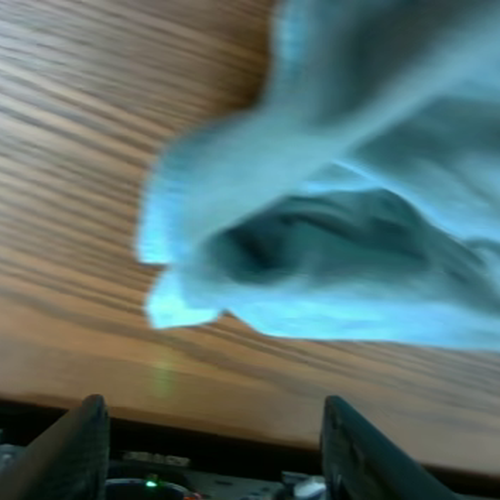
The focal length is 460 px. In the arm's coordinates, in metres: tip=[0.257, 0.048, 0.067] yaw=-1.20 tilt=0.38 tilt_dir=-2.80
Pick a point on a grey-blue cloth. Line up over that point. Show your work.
Grey-blue cloth: pixel (423, 205)
Where the gripper would land: (219, 212)
Gap right in the picture ≈ 0.064 m
Gap up in the picture ≈ -0.003 m
Picture right, in the arm's axes = (cos(yaw), sin(yaw)) = (cos(-1.20), sin(-1.20)) = (0.362, -0.932)
Picture up, in the arm's axes = (-sin(yaw), cos(yaw)) = (0.932, 0.362)
Move = gap right * picture right + gap up * picture up = 0.064 * (0.362, -0.932) + (-0.003) * (0.932, 0.362) = (0.020, -0.061) m
Goal = tip + move = (0.257, 0.048) + (0.020, -0.061) = (0.277, -0.013) m
Length of the move = sqrt(0.020^2 + (-0.061)^2) = 0.064 m
Lined up before the move (within 0.02 m)? 0.064 >= 0.02, so no
